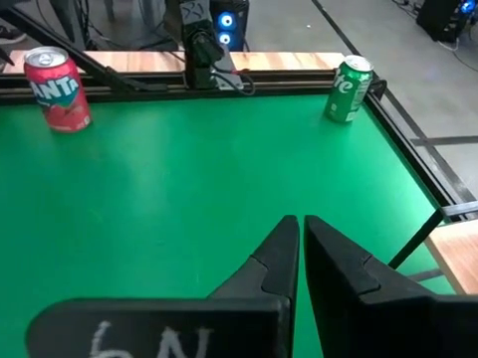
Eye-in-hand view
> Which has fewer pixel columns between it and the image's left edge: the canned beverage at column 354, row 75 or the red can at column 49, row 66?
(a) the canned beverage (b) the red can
(b)
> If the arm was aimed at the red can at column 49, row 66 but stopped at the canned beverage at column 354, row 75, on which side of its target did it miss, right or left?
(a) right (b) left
(a)
